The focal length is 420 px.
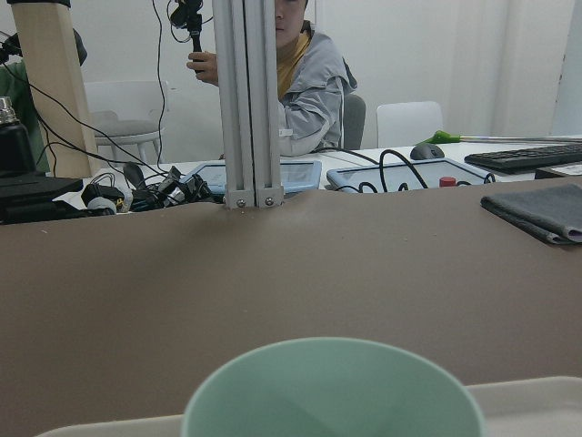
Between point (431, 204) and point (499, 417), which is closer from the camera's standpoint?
point (499, 417)

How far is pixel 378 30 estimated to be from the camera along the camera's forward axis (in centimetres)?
230.0

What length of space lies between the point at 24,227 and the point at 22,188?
0.10 meters

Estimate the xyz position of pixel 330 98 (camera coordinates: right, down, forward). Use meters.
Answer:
(0.111, -0.347, 1.202)

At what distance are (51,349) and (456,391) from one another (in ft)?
0.81

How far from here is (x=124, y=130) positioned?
200.0 cm

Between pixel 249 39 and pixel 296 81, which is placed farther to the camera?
pixel 296 81

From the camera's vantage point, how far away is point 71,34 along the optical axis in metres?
1.00

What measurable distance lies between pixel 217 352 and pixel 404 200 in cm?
33.0

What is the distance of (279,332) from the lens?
279 millimetres

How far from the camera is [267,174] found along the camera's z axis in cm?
49.0

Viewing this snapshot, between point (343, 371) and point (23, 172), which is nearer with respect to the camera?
point (343, 371)

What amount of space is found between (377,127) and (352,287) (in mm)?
1721

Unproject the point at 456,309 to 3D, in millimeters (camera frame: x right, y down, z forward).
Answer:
(117, 62, 300)

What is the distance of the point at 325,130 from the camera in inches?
47.47

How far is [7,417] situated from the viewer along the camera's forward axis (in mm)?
220

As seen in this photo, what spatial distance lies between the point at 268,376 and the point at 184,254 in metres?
0.24

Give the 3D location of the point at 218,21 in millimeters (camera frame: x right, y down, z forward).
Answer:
(-73, -201, 426)

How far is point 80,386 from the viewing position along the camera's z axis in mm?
239

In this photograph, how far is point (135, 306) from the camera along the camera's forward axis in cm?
31.5

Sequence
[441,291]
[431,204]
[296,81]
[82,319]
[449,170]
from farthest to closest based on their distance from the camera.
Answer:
[296,81]
[449,170]
[431,204]
[441,291]
[82,319]

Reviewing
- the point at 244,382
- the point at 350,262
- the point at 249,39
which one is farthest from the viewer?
the point at 249,39
